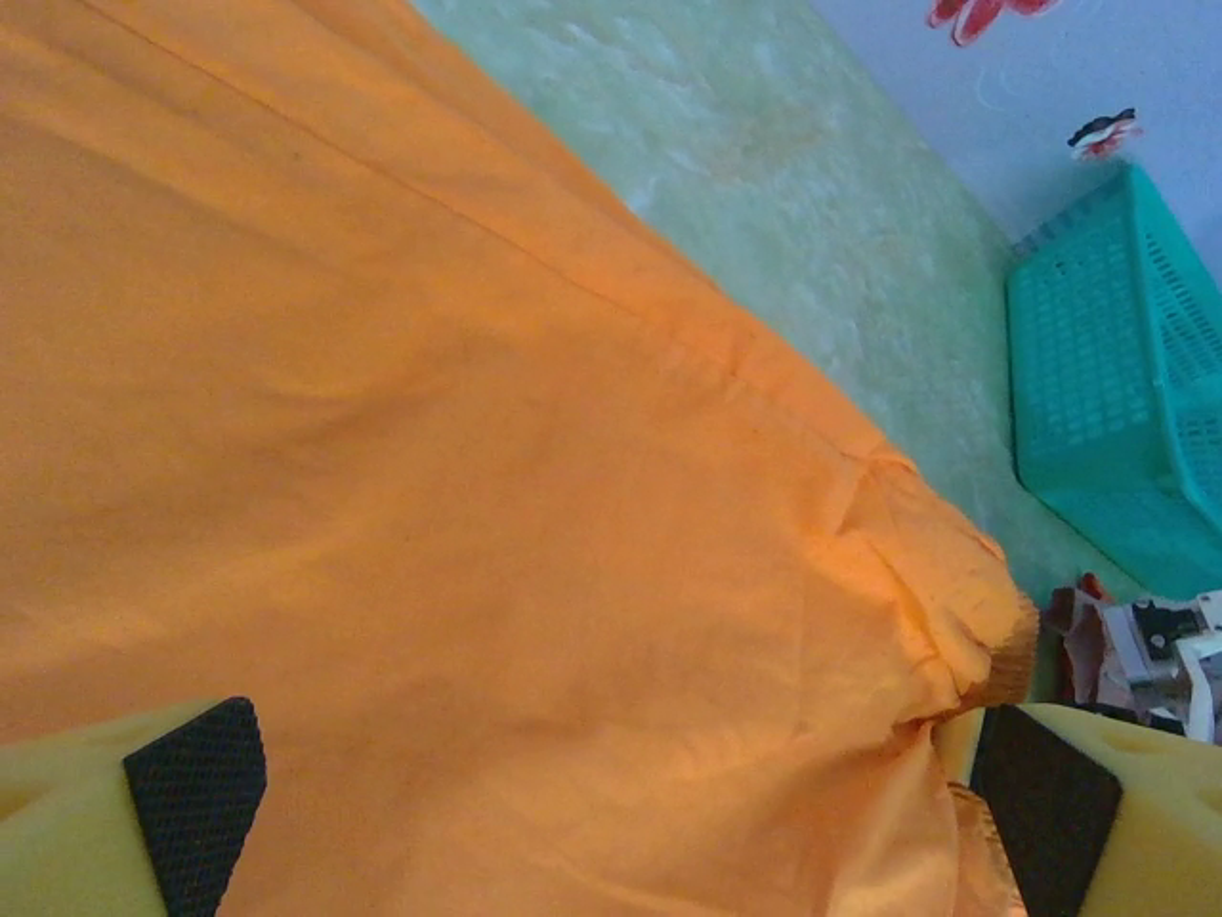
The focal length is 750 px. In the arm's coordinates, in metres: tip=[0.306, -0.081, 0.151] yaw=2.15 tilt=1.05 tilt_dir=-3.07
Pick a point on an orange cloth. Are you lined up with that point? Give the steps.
Orange cloth: pixel (396, 449)
Where the gripper would land if lowered straight down: (277, 705)
Gap right in the image ≈ 0.022 m
Gap up in the image ≈ 0.075 m
Image right, in the arm's axes = (cos(yaw), sin(yaw)) = (cos(2.15), sin(2.15)) = (-0.547, 0.837)
Image up, in the arm's axes = (-sin(yaw), cos(yaw)) = (-0.837, -0.547)
Move = gap right × image right + gap up × image up = 0.022 × (-0.547, 0.837) + 0.075 × (-0.837, -0.547) = (-0.075, -0.023) m
Target = tip + move = (0.306, -0.081) + (-0.075, -0.023) = (0.231, -0.104) m
Length of the move = √((-0.075)² + (-0.023)²) = 0.078 m
Lined up (within 0.02 m)? 0.078 ≥ 0.02, so no
